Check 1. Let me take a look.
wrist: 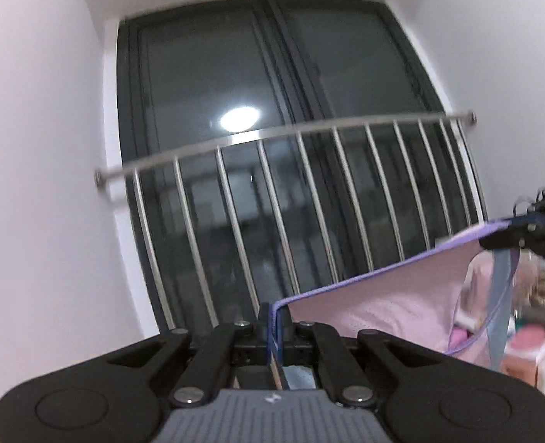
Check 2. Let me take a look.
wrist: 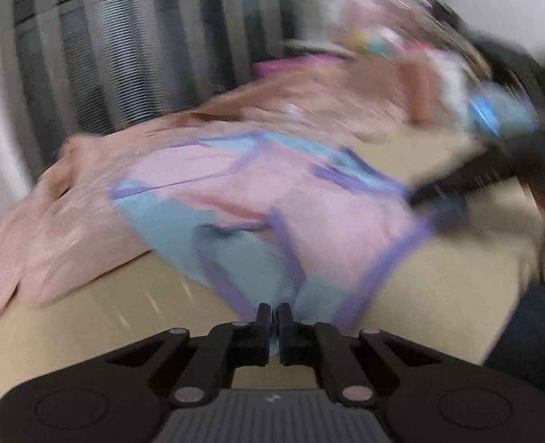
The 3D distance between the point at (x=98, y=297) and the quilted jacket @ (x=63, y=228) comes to 0.19 m.
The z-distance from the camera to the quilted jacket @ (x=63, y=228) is 0.34 m.
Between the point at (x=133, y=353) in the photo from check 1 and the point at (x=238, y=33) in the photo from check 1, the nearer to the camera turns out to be the point at (x=133, y=353) in the photo from check 1.
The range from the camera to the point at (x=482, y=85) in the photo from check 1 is 0.95 m.
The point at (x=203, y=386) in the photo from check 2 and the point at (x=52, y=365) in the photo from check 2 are 0.21 m apart.
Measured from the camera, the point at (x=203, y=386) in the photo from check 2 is 0.06 m away.
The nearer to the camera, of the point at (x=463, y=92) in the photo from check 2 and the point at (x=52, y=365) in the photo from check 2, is the point at (x=52, y=365) in the photo from check 2.
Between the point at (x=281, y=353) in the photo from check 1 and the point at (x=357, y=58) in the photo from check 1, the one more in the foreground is the point at (x=281, y=353) in the photo from check 1.
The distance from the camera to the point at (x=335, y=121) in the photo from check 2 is 0.54 m.
